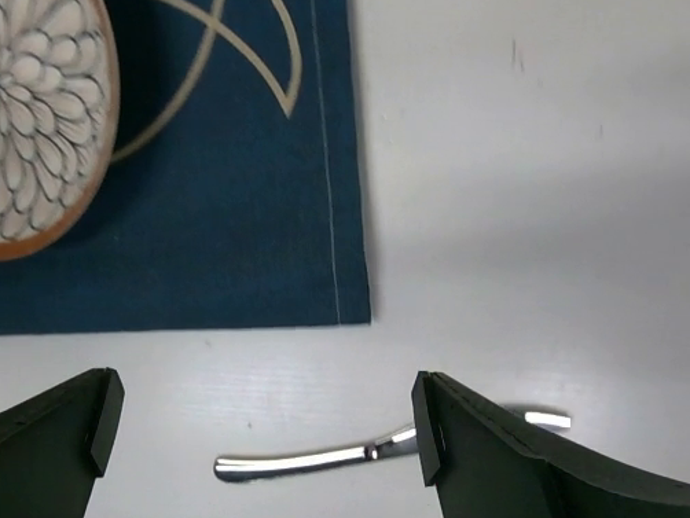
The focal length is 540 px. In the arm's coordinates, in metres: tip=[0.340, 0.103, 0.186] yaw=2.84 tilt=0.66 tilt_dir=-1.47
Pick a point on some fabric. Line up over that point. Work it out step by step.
Fabric: at (223, 220)
Where the gripper would land: (364, 271)
Error right in the picture ≈ -0.084 m
Error up in the picture ≈ 0.026 m
Picture right, in the arm's axes = (cos(yaw), sin(yaw)) = (cos(2.84), sin(2.84)) = (-0.955, 0.297)
Picture up, in the arm's axes = (-sin(yaw), cos(yaw)) = (-0.297, -0.955)
Move = error right × picture right + error up × picture up = -0.084 × (-0.955, 0.297) + 0.026 × (-0.297, -0.955) = (0.072, -0.050) m
New position = tip + move = (0.340, 0.103) + (0.072, -0.050) = (0.412, 0.053) m
Length of the move = √(0.072² + (-0.050)²) = 0.088 m
Already lined up (within 0.02 m)? 0.088 ≥ 0.02, so no
